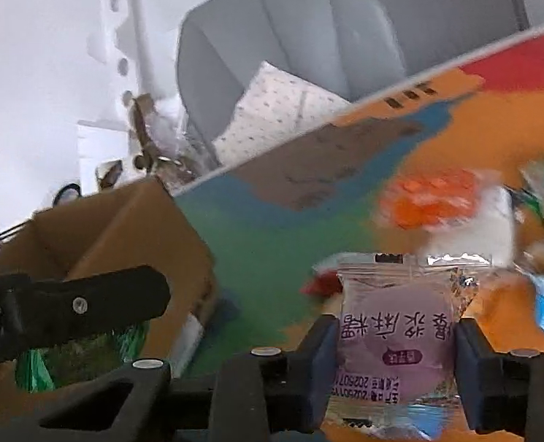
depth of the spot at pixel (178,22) The camera is 186.5 cm from the spot at pixel (178,22).
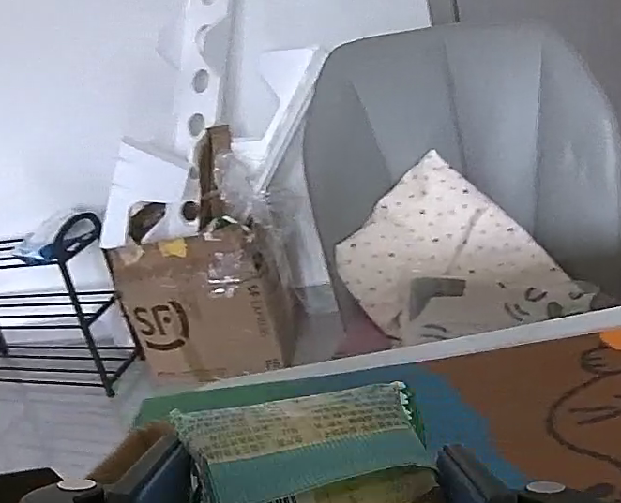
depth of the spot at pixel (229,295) The camera is 173.9 cm from the spot at pixel (229,295).
